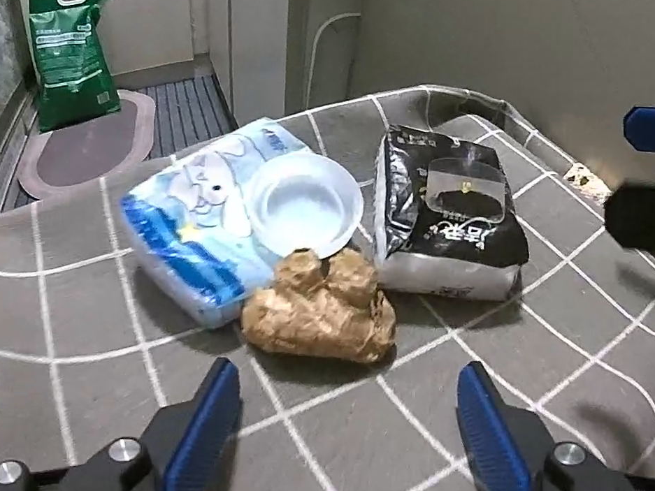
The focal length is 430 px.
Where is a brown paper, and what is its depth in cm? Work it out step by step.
Location: (335, 316)
Edge pixels: (254, 293), (393, 310)
Span in pixels = √((393 − 254)² + (310 − 293)²) = 140 px
Actual span ≈ 4.3 cm
Distance = focal length × actual span ÷ span in pixels = 430 × 4.3 ÷ 140 = 13.2 cm
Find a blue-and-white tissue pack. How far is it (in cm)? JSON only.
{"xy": [188, 224], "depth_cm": 13.8}
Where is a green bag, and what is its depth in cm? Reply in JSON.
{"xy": [75, 82], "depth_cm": 96.0}
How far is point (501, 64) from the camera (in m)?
0.26
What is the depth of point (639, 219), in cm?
8.3
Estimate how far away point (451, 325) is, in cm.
14.8
